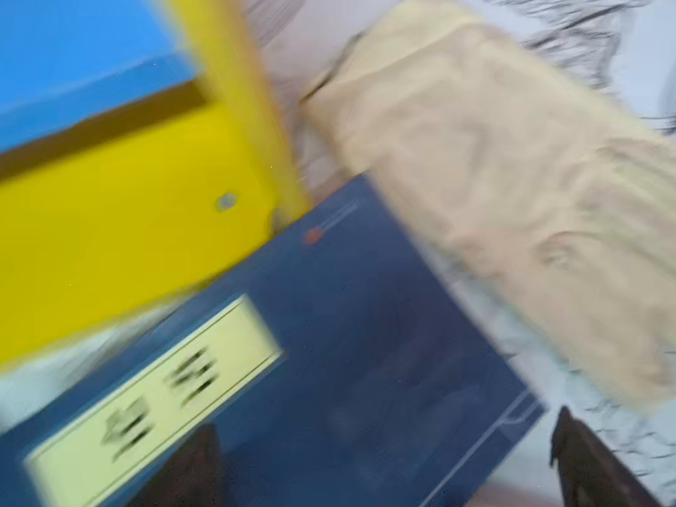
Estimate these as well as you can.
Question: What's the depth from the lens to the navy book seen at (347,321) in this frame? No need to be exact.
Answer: 21 cm

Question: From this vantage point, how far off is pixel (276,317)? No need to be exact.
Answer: 21 cm

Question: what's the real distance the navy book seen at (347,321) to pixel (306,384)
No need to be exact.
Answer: 3 cm

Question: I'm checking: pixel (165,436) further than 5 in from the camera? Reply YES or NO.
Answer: YES

